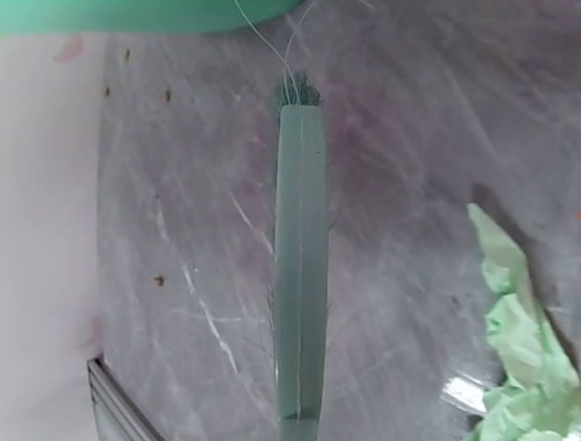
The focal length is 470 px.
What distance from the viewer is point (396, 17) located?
0.697 ft

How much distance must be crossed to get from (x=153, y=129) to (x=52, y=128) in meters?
0.23

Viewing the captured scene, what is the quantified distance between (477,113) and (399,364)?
0.13 meters

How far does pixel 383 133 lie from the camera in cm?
22.8

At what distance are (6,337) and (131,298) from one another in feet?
0.84

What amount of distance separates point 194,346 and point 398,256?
229 mm

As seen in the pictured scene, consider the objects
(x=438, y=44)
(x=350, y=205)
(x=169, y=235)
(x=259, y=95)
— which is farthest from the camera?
(x=169, y=235)

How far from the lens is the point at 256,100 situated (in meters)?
0.29

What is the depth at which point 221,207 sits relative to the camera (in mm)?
334

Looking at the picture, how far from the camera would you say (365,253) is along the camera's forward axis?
24.3 cm

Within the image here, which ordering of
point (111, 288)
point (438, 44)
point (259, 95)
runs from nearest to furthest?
1. point (438, 44)
2. point (259, 95)
3. point (111, 288)

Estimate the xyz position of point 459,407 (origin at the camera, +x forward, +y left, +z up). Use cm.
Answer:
(20.8, -8.4, -9.2)

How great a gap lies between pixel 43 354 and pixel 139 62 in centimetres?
44.9

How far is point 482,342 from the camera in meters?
0.20

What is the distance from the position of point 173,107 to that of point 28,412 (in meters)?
0.55

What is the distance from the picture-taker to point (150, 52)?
1.298ft

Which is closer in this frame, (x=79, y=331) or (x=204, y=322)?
(x=204, y=322)

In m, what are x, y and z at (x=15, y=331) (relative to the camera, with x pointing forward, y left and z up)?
(0.556, 0.389, -0.149)

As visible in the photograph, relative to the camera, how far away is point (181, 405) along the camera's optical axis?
42.6 centimetres

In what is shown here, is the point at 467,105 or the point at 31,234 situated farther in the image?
the point at 31,234

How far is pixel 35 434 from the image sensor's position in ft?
1.98

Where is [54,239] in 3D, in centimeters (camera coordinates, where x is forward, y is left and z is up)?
(57.1, 31.9, -2.1)

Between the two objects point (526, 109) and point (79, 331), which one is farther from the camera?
point (79, 331)
